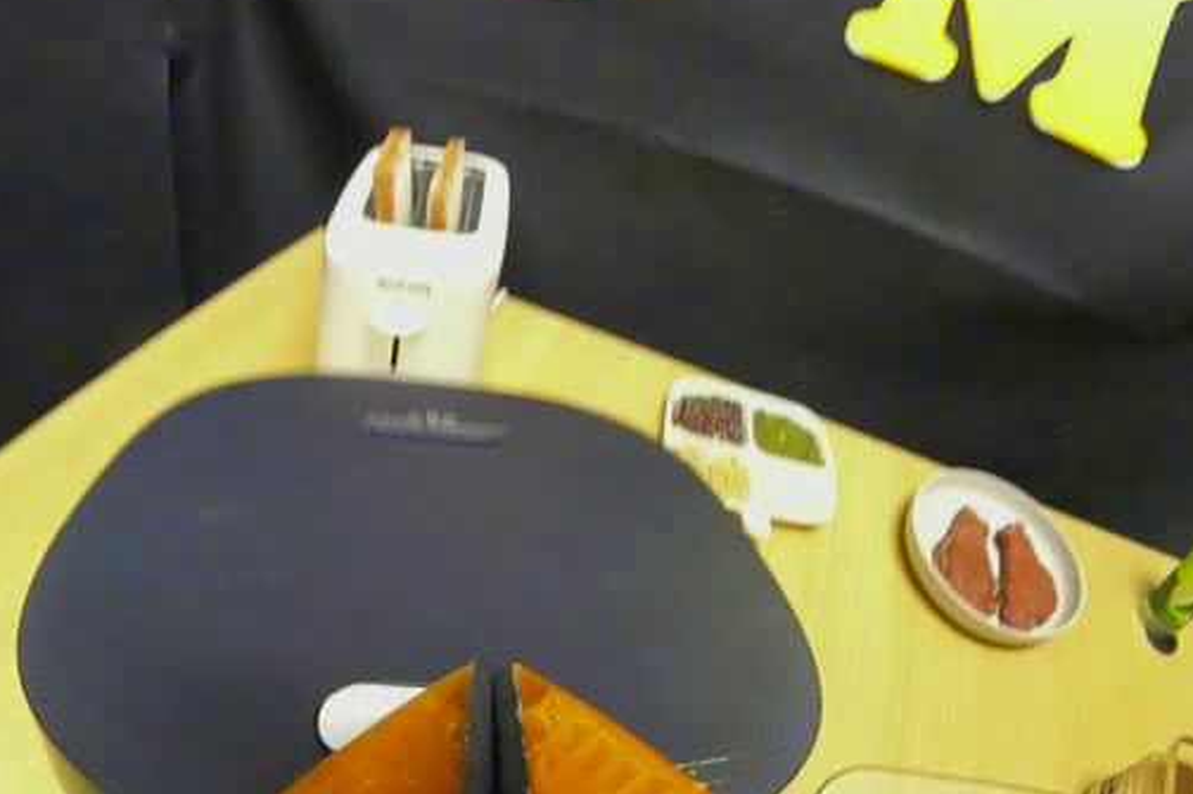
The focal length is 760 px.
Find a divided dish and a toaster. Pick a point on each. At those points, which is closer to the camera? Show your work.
Divided dish: pixel (745, 451), depth ≈ 57.0 cm
Toaster: pixel (416, 257), depth ≈ 44.2 cm
Comparison: 44.2 < 57.0
Answer: toaster
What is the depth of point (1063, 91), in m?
0.537
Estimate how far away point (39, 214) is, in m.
0.699
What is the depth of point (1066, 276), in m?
0.618
